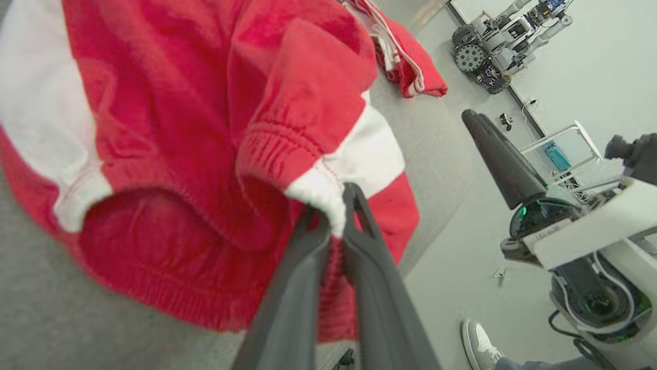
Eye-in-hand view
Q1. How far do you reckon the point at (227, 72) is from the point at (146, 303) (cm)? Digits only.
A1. 11.7

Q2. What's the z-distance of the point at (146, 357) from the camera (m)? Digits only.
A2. 0.130

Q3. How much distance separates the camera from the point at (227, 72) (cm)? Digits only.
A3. 15.9

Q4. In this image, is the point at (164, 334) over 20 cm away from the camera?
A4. no

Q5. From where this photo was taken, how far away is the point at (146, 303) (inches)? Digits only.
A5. 5.2

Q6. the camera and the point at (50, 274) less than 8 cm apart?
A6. no

